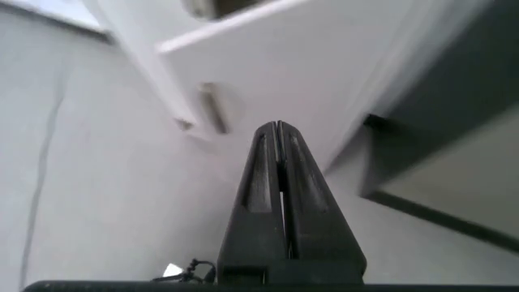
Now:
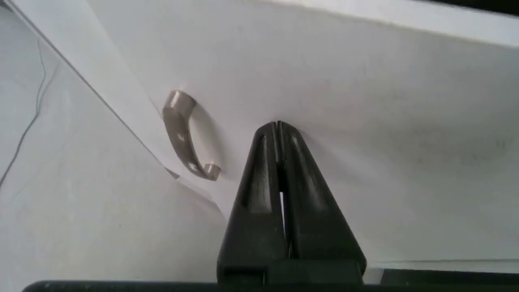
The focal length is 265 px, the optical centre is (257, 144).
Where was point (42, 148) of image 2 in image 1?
[74, 118]
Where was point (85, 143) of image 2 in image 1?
[108, 109]
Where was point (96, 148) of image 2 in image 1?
[119, 113]
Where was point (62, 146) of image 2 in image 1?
[89, 114]
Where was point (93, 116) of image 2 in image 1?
[111, 88]
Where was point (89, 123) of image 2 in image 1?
[109, 94]
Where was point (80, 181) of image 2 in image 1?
[110, 139]
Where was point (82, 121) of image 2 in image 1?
[102, 93]
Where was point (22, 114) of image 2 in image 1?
[51, 94]
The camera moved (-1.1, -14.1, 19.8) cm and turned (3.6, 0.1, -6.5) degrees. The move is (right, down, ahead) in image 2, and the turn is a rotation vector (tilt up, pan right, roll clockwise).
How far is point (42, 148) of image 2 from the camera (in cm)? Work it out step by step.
Same point in image 1: (74, 118)
Lens distortion: small
Corrected for the turn = (74, 118) rotated by (-3.6, -0.1, 6.5) degrees = (78, 114)
Disparity in x = 78 - 42 = 36 px
Pixels from centre = 78 - 257 = -179 px
Depth = (focal length * move right - pixels from centre * move ahead) / disparity = (265 * (-1.1) - (-179) * 19.8) / 36 = (-291.5 - (-3544.2)) / 36 = 3252.7 / 36 = 90.4 cm
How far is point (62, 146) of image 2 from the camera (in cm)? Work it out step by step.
Same point in image 1: (89, 114)
Lens distortion: small
Corrected for the turn = (89, 114) rotated by (-3.6, -0.1, 6.5) degrees = (93, 112)
Disparity in y = 112 - 146 = -34 px
Pixels from centre = 112 - 144 = -32 px
Depth = (focal length * move down - pixels from centre * move ahead) / disparity = (265 * (-14.1) - (-32) * 19.8) / (-34) = (-3736.5 - (-633.6)) / (-34) = -3102.9 / (-34) = 91.3 cm
